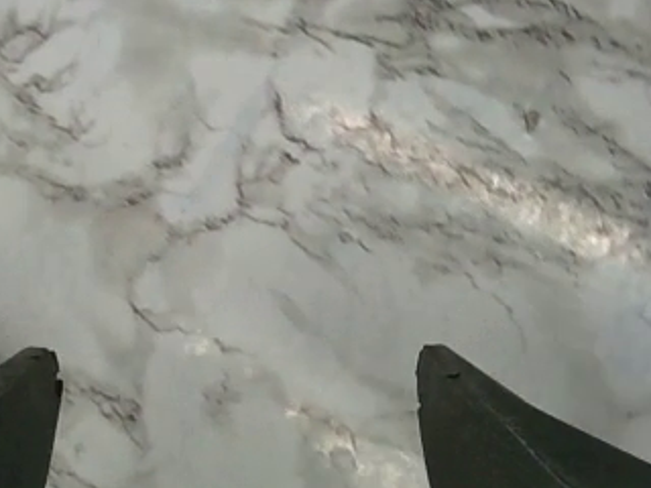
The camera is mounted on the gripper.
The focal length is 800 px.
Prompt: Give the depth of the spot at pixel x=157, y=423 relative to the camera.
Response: 294 millimetres

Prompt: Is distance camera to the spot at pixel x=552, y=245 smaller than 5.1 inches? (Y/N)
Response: N

